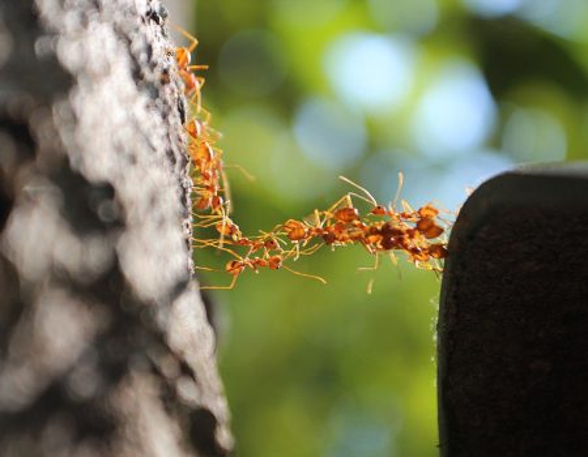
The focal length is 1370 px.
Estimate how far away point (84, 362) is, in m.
0.108
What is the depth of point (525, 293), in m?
0.126
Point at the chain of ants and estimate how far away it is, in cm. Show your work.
Location: (295, 231)
Edges: (191, 163), (439, 270)
Apparent size = √((439 - 191)² + (270 - 163)²) = 270 px
Physical size ≈ 2.9 cm
Distance = focal length · physical size / apparent size = 1370 · 2.9 / 270 = 14.7 cm
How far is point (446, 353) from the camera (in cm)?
13.0
